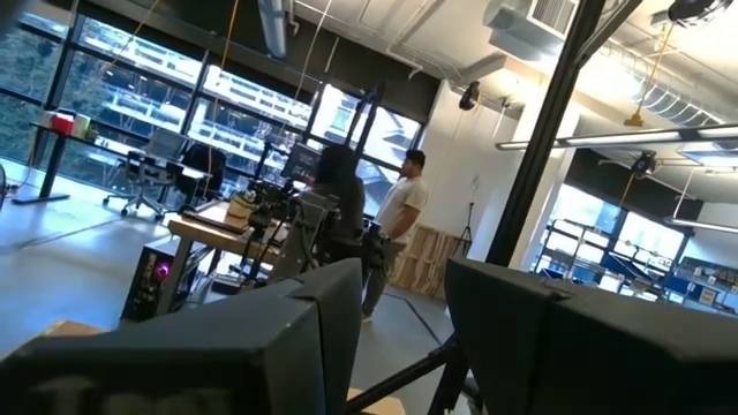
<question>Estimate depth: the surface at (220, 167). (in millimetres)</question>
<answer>4493 millimetres or so.</answer>
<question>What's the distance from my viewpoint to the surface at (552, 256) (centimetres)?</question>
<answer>501.9 centimetres.</answer>
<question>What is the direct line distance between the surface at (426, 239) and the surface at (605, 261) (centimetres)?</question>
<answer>My estimate is 255.4 centimetres.</answer>
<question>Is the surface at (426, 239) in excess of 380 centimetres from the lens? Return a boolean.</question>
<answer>True</answer>
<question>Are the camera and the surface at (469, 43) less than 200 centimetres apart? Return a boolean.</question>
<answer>False</answer>
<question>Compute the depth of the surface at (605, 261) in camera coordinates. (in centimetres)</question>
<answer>520.2 centimetres or so.</answer>
